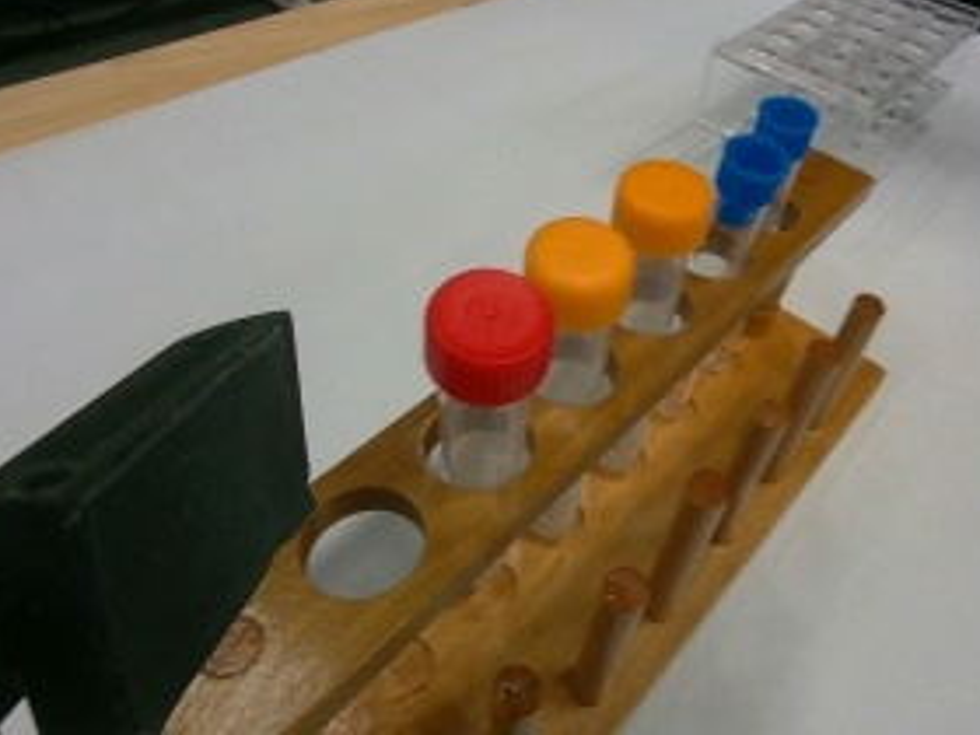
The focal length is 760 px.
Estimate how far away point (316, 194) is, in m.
0.348
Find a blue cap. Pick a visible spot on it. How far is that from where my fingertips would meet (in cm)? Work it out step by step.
Where the fingertips would meet: at (659, 366), depth ≈ 11.4 cm
Blue cap: at (757, 166), depth ≈ 18.7 cm
Forward = object depth − fingertip depth = 18.7 − 11.4 = 7.3 cm
Right of the fingertips ≈ 3.0 cm
Down from the fingertips ≈ -4.4 cm
Total distance = √(forward² + right² + down²) = √(7.3² + 3.0² + (-4.4)²) = 9.0 cm
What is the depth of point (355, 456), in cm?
15.1
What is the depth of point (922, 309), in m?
0.338
